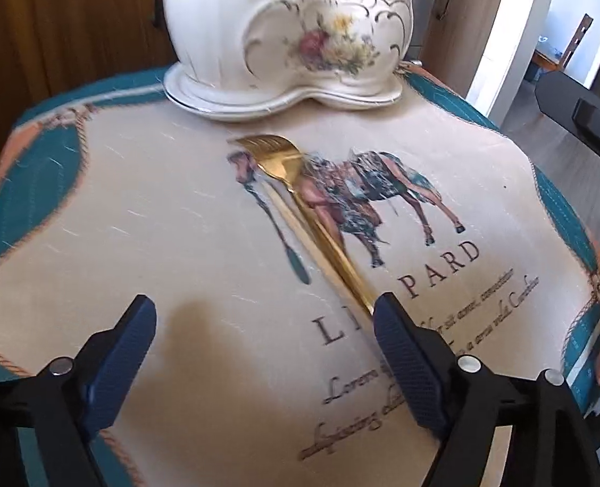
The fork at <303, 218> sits 0.171 m from the camera.
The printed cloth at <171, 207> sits 0.162 m from the camera.
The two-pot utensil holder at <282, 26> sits 0.150 m from the camera.
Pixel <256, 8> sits 0.135 m from the camera.
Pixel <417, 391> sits 0.079 m from the camera.
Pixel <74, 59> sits 0.287 m from the camera.
